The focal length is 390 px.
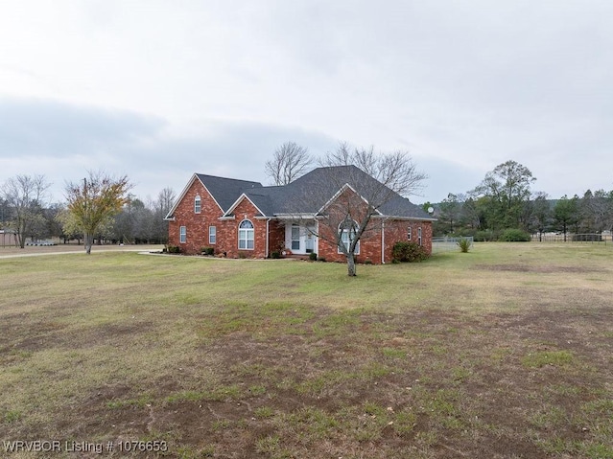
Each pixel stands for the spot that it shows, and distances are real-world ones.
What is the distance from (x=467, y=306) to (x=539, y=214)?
183 ft

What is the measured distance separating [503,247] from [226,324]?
35546 mm

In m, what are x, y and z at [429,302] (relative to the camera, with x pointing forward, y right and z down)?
(10.39, 3.28, 1.95)

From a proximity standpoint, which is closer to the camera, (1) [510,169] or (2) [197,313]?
(2) [197,313]

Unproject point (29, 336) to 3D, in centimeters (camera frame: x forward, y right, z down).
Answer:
(712, -507, 196)

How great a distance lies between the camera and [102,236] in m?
54.4

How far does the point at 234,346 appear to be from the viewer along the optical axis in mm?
6544

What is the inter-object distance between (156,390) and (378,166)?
46.0 feet

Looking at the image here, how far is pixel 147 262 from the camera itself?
23.2m

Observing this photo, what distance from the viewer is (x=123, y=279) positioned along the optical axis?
1552 centimetres

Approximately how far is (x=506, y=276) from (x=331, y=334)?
11898 millimetres

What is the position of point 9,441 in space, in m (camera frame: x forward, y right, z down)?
(3.63, -2.77, 1.98)

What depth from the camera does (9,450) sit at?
11.4 ft

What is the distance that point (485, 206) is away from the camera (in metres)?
59.3

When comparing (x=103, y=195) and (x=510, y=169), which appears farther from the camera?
(x=510, y=169)

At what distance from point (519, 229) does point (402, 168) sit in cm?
4368

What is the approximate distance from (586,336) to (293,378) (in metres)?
5.62

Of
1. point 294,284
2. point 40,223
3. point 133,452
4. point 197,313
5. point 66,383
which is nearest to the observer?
point 133,452

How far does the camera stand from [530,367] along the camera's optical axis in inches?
218

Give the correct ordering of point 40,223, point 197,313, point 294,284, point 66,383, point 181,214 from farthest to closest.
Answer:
point 40,223 > point 181,214 > point 294,284 > point 197,313 > point 66,383

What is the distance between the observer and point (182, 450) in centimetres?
350

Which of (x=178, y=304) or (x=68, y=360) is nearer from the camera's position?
(x=68, y=360)

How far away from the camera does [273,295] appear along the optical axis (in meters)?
11.6
